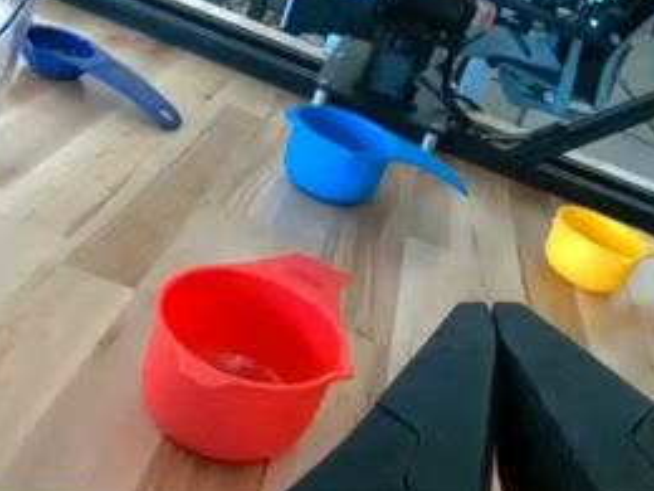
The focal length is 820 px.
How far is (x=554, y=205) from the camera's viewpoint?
2.411ft

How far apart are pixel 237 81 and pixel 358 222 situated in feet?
0.752

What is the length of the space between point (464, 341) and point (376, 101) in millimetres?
671

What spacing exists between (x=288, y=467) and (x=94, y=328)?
11.1 centimetres

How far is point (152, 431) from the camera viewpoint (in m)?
0.341

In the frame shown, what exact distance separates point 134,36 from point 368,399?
0.468 meters

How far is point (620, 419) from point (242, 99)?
2.125 feet

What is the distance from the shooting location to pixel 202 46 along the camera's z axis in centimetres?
76.4

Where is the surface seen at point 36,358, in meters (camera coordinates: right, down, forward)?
(-0.119, 0.046, 0.356)

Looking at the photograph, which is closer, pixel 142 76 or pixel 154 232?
pixel 154 232

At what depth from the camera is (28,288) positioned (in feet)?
1.295

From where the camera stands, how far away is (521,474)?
87 millimetres

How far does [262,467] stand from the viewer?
1.123ft

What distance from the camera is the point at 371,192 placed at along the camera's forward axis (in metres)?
0.596

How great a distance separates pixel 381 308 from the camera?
479 millimetres

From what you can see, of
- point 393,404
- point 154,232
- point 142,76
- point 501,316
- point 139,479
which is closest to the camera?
point 393,404

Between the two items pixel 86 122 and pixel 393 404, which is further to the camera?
pixel 86 122

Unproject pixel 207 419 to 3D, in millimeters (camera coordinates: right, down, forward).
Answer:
(-44, 65, 317)

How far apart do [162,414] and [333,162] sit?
27.0 centimetres

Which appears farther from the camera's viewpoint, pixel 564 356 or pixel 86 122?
pixel 86 122

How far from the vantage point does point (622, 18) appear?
1.907 meters

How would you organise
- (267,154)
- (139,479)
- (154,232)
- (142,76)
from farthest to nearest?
(142,76)
(267,154)
(154,232)
(139,479)

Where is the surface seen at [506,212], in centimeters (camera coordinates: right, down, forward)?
(15.2, -2.8, 67.5)
